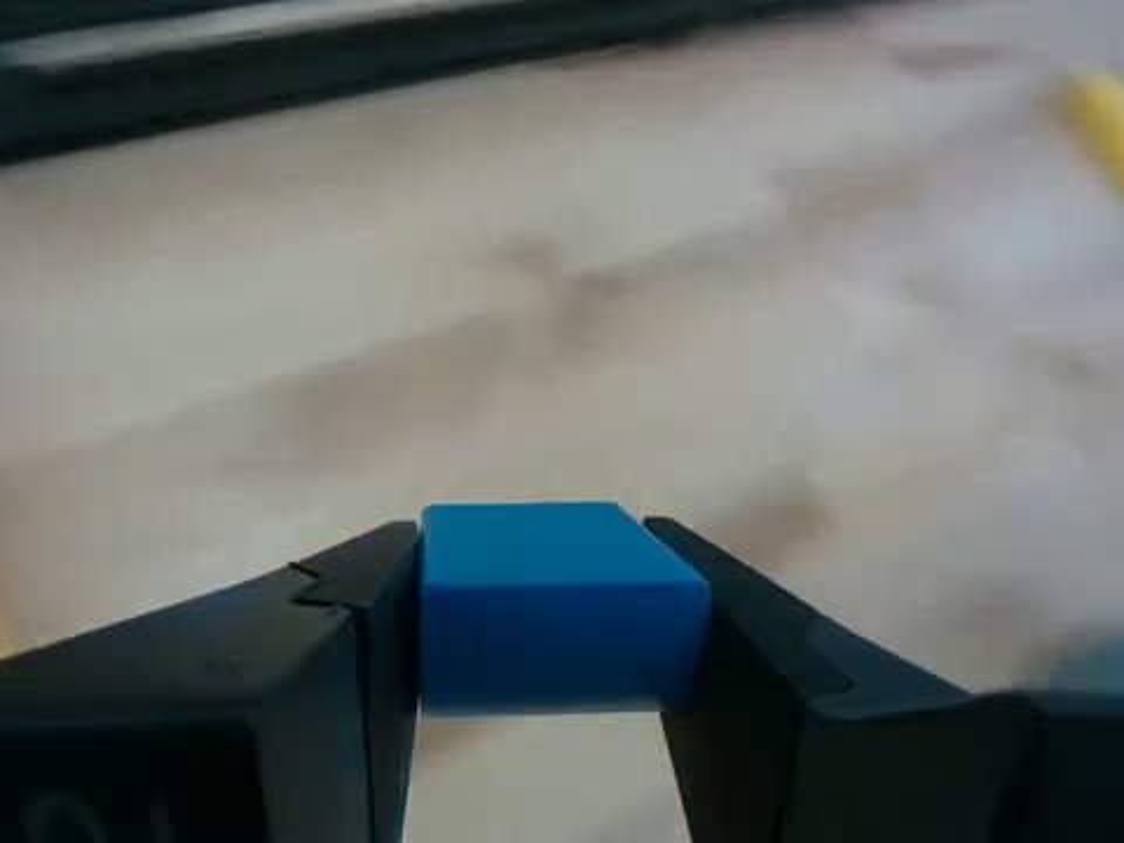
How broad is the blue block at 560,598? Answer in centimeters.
To grasp the blue block at 560,598, the gripper must open about 3.0 cm.

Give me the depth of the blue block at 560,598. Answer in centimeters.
The camera sees the blue block at 560,598 at a depth of 8.0 cm.

